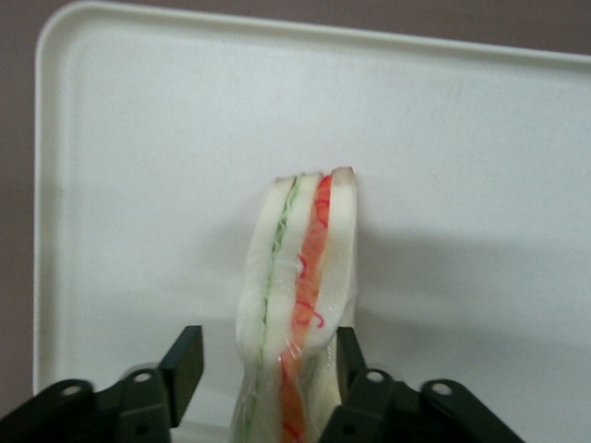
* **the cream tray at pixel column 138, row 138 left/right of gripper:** left
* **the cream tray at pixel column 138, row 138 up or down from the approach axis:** up
